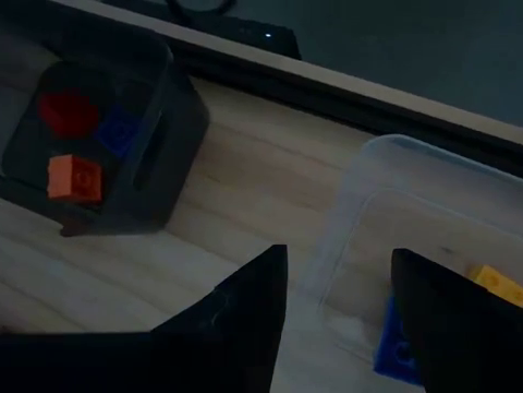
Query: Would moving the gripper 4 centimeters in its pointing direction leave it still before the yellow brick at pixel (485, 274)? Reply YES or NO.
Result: YES
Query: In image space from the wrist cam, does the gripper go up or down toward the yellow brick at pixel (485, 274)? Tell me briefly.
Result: Shift down.
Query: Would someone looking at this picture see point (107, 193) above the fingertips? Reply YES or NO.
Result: YES.
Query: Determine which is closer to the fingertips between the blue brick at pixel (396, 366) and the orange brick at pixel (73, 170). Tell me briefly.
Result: Closer one's the blue brick.
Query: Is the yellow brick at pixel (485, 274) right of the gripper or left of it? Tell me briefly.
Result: Confirmed: right.
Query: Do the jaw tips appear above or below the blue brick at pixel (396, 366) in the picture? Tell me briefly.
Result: In the picture, the jaw tips are above the blue brick at pixel (396, 366).
